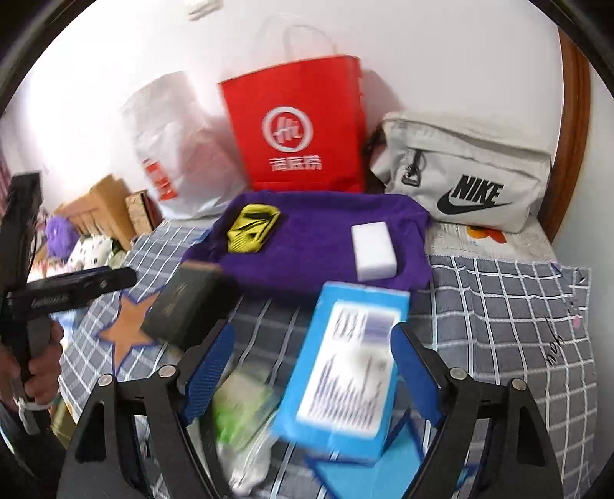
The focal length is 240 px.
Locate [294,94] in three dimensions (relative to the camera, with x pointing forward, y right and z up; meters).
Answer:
(0.300, -0.027, 0.260)

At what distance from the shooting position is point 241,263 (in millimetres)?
356

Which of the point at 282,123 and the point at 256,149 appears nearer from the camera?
the point at 282,123

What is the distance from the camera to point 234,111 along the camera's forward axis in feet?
1.131

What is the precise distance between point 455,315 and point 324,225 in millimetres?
248

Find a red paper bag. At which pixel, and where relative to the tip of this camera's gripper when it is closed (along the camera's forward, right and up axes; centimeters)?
(296,127), offset (21.4, -2.7, 25.6)

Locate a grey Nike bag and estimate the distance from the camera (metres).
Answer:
[464, 177], 0.295 metres

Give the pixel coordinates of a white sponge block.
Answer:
(374, 251)

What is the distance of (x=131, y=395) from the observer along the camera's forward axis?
0.053 metres

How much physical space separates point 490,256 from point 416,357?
0.325 metres

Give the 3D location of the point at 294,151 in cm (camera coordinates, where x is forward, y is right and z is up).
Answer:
(37.8, -3.0, 19.0)

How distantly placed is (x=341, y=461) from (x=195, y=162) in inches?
19.67

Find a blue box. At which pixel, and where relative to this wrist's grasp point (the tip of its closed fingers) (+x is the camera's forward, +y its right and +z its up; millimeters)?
(349, 369), offset (47, 29, -50)

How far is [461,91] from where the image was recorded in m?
0.296

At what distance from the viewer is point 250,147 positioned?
1.300ft

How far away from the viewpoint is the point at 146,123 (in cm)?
30.1

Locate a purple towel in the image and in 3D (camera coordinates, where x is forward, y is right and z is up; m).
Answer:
[319, 246], at (0.363, 0.011, 0.023)

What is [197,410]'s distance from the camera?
0.065 meters

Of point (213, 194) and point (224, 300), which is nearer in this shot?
point (224, 300)

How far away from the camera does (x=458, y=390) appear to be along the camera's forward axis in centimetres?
5.7

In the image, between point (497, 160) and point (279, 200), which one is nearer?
point (497, 160)

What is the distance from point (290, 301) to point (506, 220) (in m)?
0.388
